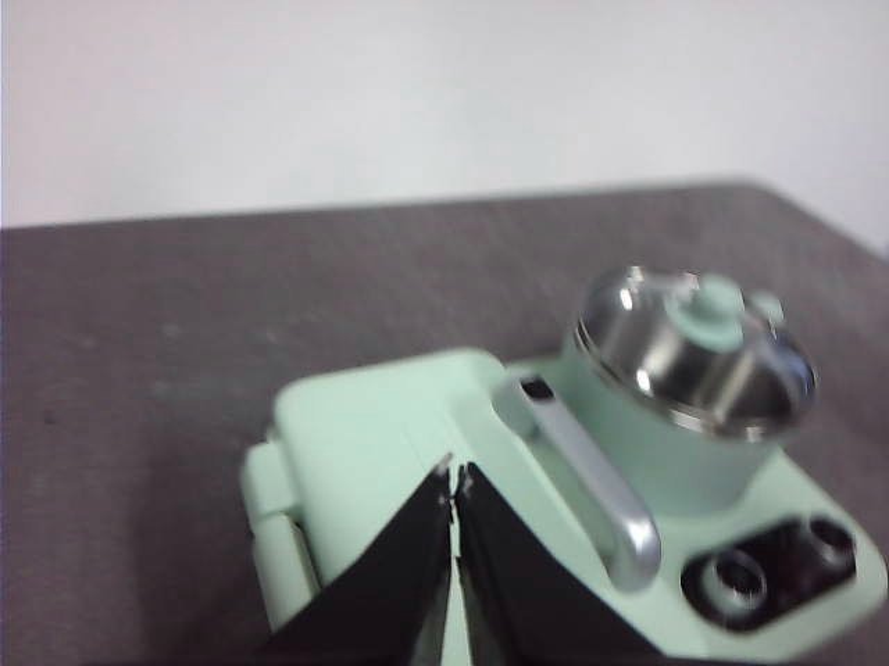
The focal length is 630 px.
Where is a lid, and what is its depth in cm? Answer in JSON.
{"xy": [702, 350], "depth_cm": 40.9}
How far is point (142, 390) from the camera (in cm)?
49.3
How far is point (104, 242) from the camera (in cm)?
63.1
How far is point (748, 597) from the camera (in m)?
0.352
